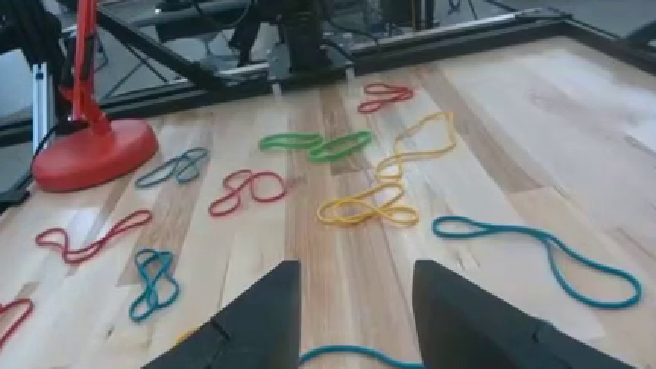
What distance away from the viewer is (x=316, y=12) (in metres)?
0.68

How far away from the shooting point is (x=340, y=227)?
1.285 ft

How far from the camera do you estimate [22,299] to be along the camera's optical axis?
0.38 meters

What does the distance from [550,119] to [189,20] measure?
0.96 m

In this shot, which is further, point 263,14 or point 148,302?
point 263,14

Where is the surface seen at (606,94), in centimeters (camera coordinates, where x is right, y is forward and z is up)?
(28.6, 51.6, 9.2)

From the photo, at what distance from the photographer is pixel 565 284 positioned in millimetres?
298

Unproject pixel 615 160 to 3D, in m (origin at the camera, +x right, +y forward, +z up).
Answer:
(0.233, 0.407, 0.020)

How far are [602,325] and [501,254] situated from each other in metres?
0.08

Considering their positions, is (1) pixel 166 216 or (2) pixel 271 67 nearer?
(1) pixel 166 216

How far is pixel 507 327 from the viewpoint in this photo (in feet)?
0.24

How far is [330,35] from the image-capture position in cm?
72.1

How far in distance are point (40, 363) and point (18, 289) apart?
107mm

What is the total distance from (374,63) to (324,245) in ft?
1.37

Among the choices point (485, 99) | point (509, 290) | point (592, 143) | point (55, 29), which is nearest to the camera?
point (509, 290)

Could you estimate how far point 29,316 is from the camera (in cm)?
35.7

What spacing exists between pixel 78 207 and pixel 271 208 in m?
0.22

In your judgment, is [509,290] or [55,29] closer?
[509,290]

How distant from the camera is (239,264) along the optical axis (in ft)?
1.21

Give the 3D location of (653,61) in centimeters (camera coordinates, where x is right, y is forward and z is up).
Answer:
(35.1, 54.3, 13.3)

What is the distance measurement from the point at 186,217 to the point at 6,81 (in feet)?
13.39

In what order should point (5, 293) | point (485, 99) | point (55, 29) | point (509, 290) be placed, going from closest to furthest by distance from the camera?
point (509, 290) → point (5, 293) → point (485, 99) → point (55, 29)

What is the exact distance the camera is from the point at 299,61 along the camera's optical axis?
2.331ft
